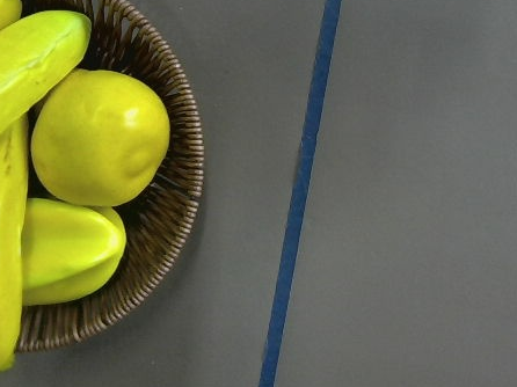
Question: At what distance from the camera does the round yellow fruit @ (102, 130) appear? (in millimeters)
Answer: 279 mm

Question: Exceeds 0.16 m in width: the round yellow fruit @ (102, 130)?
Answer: no

